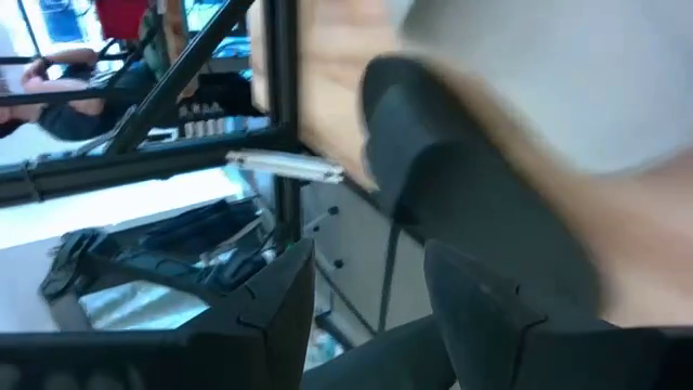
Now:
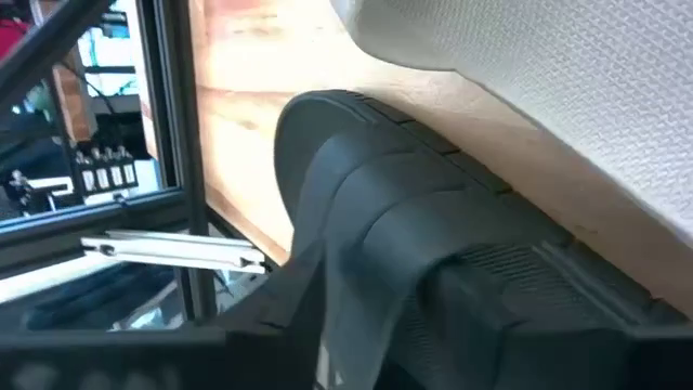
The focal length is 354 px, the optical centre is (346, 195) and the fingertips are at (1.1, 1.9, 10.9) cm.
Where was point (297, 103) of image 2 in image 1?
[371, 65]
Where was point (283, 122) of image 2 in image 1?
[365, 76]
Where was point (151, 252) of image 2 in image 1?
[270, 163]
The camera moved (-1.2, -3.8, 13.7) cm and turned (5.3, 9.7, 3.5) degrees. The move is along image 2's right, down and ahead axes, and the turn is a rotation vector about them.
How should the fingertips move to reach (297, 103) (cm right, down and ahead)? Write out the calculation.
In image 1: (371, 65)
Lens distortion: small
With the camera's turn undone = (371, 65) rotated by (-5.3, -9.7, -3.5) degrees = (304, 101)
Parallax in x = 304 - 297 = 7 px, too small to triangulate
Depth ≈ 17.1 cm
Right of the camera = (x - centre x) * depth / focal length = (297 - 346) * 17.1 / 354 = -2.4 cm
Down from the camera = (y - centre y) * depth / focal length = (103 - 195) * 17.1 / 354 = -4.4 cm
Offset = (right, down, depth) - fingertips = (-2.4, -4.4, 17.1) - (1.1, 1.9, 10.9) = (-3.5, -6.3, 6.2) cm
Is that point where the fingertips would close? no
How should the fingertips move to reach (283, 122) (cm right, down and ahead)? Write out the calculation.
In image 1: (365, 76)
Lens distortion: small, but the point shifts too little to triangulate reliably
Depth ≈ 18.3 cm
Right of the camera = (x - centre x) * depth / focal length = (283 - 346) * 18.3 / 354 = -3.3 cm
Down from the camera = (y - centre y) * depth / focal length = (122 - 195) * 18.3 / 354 = -3.8 cm
Offset = (right, down, depth) - fingertips = (-3.3, -3.8, 18.3) - (1.1, 1.9, 10.9) = (-4.4, -5.7, 7.4) cm
Is that point where the fingertips would close? no
